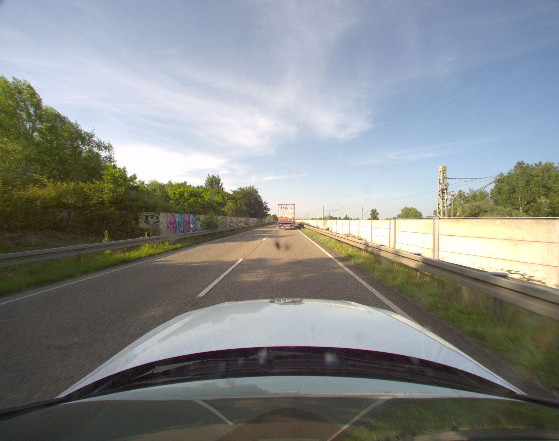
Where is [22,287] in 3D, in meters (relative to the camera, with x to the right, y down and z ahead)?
(-5.85, 1.50, 4.68)

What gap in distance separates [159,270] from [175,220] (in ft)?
36.5

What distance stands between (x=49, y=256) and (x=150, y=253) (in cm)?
344

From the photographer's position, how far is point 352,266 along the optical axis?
684 centimetres

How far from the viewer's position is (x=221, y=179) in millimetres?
65573

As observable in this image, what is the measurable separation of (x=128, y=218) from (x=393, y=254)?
14.5 m

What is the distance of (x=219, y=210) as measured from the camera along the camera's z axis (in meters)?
28.2

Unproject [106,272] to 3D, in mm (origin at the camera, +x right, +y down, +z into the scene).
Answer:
(-5353, 1593, 6337)

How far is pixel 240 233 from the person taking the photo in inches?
961

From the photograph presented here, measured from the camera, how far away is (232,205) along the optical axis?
119ft

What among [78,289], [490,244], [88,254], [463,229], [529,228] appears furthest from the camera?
[463,229]

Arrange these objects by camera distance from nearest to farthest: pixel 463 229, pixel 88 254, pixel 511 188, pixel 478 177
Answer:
pixel 88 254 < pixel 463 229 < pixel 478 177 < pixel 511 188

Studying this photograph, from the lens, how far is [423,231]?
48.6ft

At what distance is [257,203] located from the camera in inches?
2464

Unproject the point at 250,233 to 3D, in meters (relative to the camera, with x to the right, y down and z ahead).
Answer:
(-3.84, 1.66, 24.45)

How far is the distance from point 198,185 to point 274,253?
4029 cm

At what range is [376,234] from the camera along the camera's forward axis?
27200mm

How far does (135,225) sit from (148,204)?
176cm

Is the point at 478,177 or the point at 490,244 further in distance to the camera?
the point at 478,177

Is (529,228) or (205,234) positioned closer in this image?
(529,228)

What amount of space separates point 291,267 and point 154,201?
1232cm

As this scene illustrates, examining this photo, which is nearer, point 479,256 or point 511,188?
point 479,256

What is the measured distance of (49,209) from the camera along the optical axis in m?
10.7
